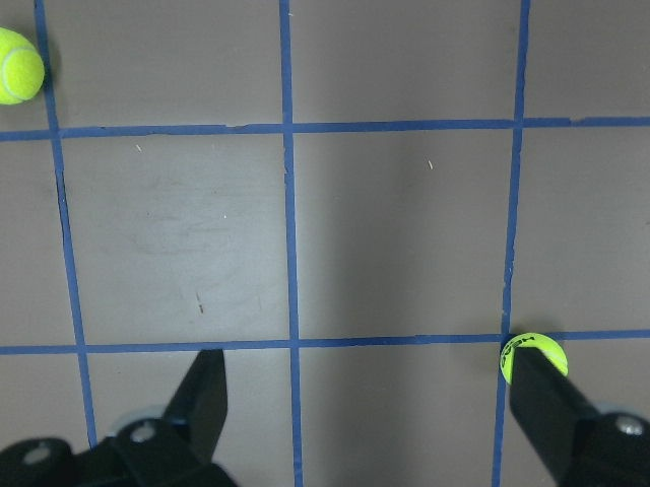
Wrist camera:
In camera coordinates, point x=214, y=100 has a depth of 48.8 centimeters.
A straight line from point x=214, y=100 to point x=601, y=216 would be 43.4 centimeters long.
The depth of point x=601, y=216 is 51.5 centimeters.
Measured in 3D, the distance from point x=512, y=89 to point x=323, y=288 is 29.1 centimeters.
